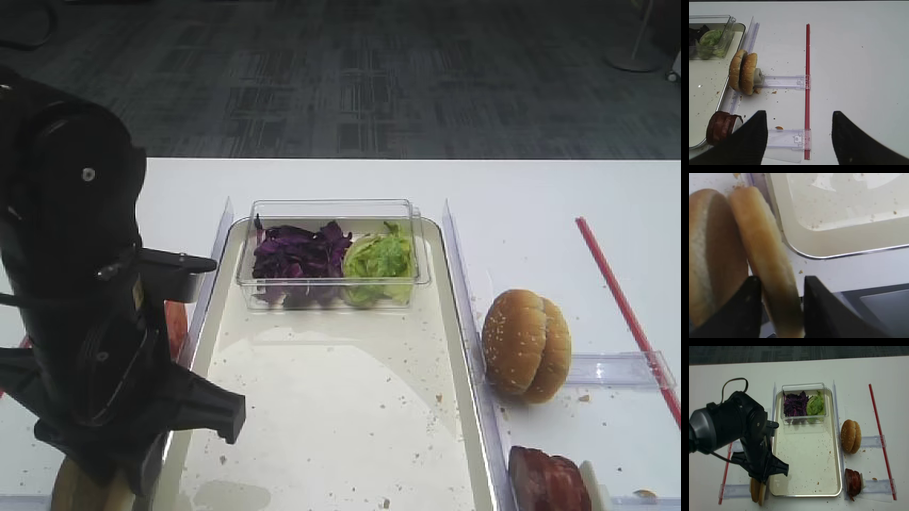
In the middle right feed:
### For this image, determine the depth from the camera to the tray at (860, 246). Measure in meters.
0.18

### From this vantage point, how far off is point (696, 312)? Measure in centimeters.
11

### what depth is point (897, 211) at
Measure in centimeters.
19

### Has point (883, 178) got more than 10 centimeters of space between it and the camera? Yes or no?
yes

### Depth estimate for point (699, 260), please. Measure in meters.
0.11

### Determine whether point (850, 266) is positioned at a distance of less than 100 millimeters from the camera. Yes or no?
no

